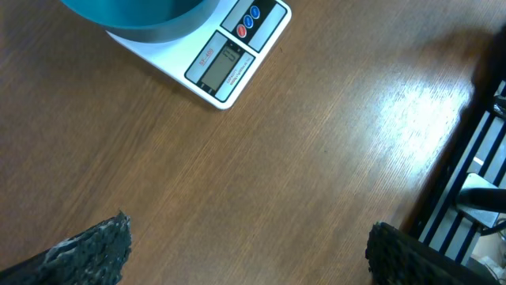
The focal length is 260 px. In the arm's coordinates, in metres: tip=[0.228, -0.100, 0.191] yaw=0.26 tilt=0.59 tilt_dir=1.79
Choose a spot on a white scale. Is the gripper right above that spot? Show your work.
White scale: pixel (211, 59)
Spot straight below the gripper: (247, 196)
Gap right in the image ≈ -0.043 m
Gap up in the image ≈ 0.155 m
Image right, in the arm's axes = (cos(yaw), sin(yaw)) = (cos(0.26), sin(0.26)) = (0.966, 0.257)
Image up, in the arm's axes = (-sin(yaw), cos(yaw)) = (-0.257, 0.966)
Move = gap right × image right + gap up × image up = -0.043 × (0.966, 0.257) + 0.155 × (-0.257, 0.966) = (-0.081, 0.139) m
New position = tip + move = (0.228, -0.100) + (-0.081, 0.139) = (0.147, 0.039) m
Length of the move = √((-0.081)² + 0.139²) = 0.161 m
Lined up (within 0.02 m)? 0.161 ≥ 0.02, so no
